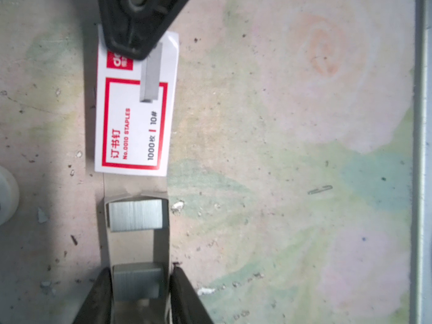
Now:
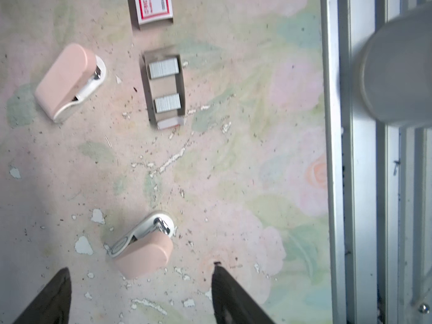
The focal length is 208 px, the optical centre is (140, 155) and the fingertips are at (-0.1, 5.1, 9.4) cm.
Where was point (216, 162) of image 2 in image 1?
out of view
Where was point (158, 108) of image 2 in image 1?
[116, 288]
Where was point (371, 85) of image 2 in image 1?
out of view
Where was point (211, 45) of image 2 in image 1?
[229, 180]
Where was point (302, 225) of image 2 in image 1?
out of view
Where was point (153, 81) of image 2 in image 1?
[114, 233]
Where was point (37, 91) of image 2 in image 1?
out of view
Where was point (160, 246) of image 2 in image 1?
out of view
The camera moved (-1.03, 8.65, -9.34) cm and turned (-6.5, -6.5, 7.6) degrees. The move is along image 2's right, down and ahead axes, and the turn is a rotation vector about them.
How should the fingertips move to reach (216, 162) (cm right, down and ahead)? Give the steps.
In image 1: out of view, so can't triangulate
Depth by eye ≈ 20.2 cm
Right of the camera = (x - centre x) × depth / focal length = (216 - 140) × 20.2 / 208 = 7.4 cm
Down from the camera = (y - centre y) × depth / focal length = (162 - 155) × 20.2 / 208 = 0.7 cm
From the fingertips = (right, down, depth) - fingertips = (7.4, 0.7, 20.2) - (-0.1, 5.1, 9.4) = (7.5, -4.4, 10.8) cm
Between the fingers? no
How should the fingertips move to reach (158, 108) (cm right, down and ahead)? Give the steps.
In image 1: (116, 288)
Lens distortion: small
Corrected for the turn = (116, 288) rotated by (6.5, 6.5, -7.6) degrees = (156, 257)
Shift in y = 257 - 108 = 149 px
Pixels from centre = 257 - 155 = 102 px
Depth = (focal length × move down - pixels from centre × move ahead) / shift = (208 × 8.65 - 102 × (-9.34)) / 149 = (1799.2 - (-952.68)) / 149 = 2751.88 / 149 = 18.5 cm
Right of the camera ≈ 1.6 cm
Down from the camera ≈ -3.9 cm
From the fingertips = (right, down, depth) - fingertips = (1.6, -3.9, 18.5) - (-0.1, 5.1, 9.4) = (1.7, -9.0, 9.1) cm
Between the fingers? no
